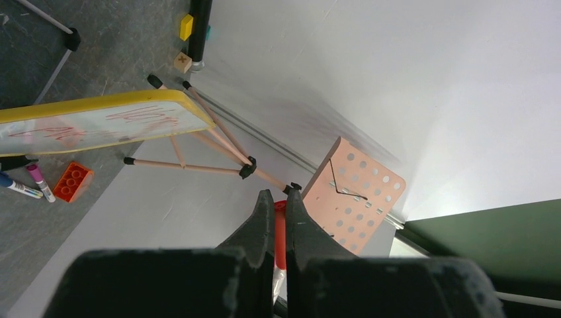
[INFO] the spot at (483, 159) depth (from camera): 67.2 centimeters
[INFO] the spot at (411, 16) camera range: 47.6 centimeters
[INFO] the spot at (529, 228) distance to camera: 82.4 centimeters
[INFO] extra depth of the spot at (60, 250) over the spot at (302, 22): 11.0 centimeters
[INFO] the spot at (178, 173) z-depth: 83.7 centimeters
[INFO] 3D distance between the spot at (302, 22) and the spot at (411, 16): 20.2 centimeters
